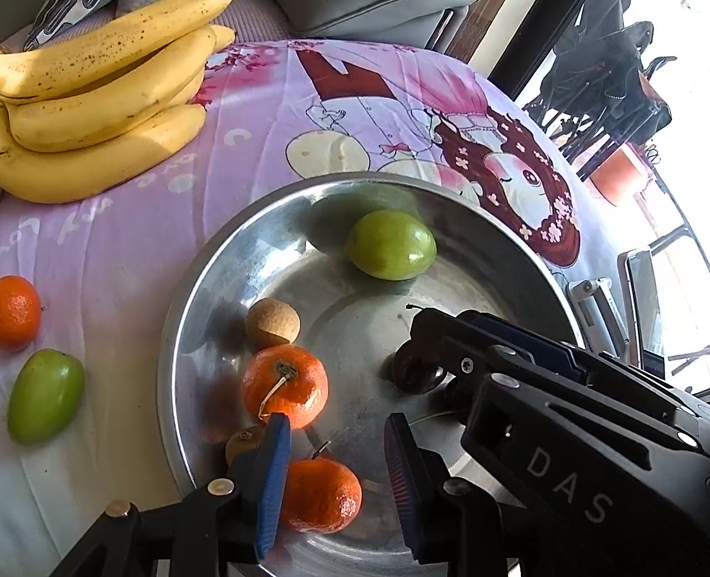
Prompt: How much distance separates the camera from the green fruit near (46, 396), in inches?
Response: 4.0 in

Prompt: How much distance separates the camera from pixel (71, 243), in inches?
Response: 6.1 in

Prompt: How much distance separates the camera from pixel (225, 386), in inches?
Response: 5.7 in

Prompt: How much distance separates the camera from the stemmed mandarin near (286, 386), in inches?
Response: 5.1 in

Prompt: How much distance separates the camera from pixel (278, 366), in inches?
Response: 5.2 in

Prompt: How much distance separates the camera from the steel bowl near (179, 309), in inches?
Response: 5.1 in

